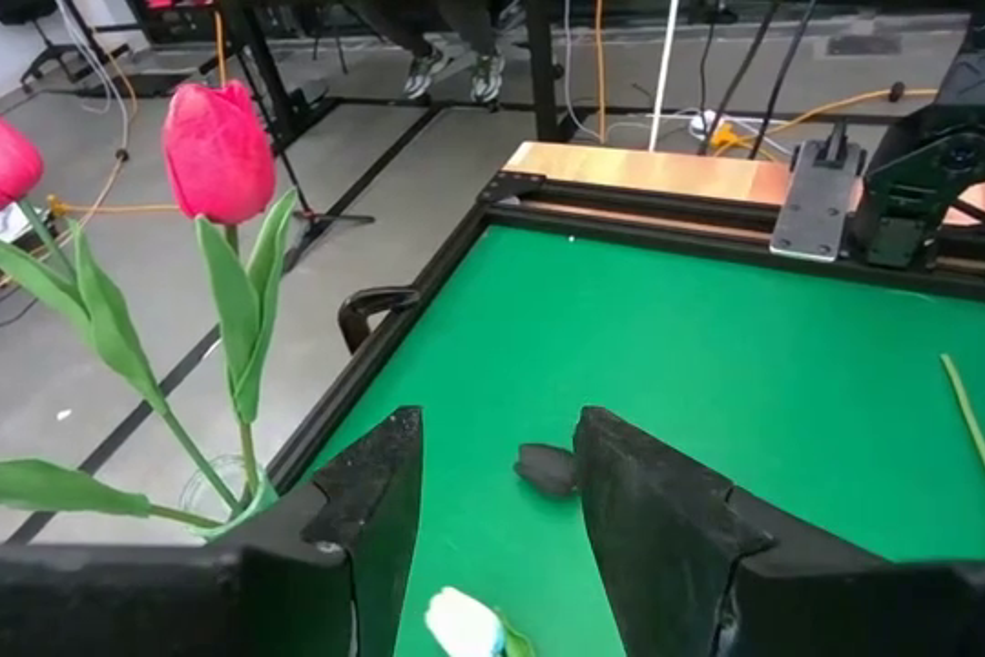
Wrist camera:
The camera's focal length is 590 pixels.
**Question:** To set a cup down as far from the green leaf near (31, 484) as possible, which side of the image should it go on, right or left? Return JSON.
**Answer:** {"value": "right"}

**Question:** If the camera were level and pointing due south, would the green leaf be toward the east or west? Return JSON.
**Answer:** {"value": "east"}

